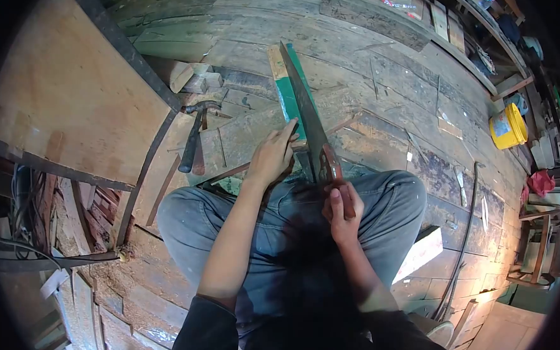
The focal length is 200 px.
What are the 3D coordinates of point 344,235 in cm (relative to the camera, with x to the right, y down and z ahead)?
(11.5, 10.8, 32.2)

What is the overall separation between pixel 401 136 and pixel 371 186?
1.260 ft

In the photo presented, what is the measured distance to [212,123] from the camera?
0.611 meters

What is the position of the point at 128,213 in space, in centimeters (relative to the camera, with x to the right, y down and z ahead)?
(-51.3, 12.7, 50.2)

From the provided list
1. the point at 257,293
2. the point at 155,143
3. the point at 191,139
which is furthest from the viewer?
the point at 155,143

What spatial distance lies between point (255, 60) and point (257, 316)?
0.825 meters

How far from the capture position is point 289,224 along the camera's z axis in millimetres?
481

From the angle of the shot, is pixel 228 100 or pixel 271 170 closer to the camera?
pixel 271 170

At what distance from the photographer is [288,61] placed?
19.72 inches

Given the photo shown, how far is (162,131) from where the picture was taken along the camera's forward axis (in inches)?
21.55

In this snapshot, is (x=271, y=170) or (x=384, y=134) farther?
(x=384, y=134)

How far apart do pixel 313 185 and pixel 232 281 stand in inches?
12.81

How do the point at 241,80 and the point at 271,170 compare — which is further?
the point at 241,80

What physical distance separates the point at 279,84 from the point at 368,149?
36.3cm

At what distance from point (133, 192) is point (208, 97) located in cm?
42.5

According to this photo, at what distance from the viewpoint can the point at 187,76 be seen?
51.3 centimetres

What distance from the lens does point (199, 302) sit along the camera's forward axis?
0.801ft

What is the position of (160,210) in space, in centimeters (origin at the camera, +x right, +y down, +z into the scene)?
(-24.3, 7.1, 34.0)

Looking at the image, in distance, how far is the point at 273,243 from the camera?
44.0 centimetres

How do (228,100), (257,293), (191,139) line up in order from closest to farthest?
(257,293)
(191,139)
(228,100)

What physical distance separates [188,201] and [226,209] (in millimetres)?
84

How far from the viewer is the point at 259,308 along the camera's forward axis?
33.5 centimetres

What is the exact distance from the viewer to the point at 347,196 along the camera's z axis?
0.327 metres
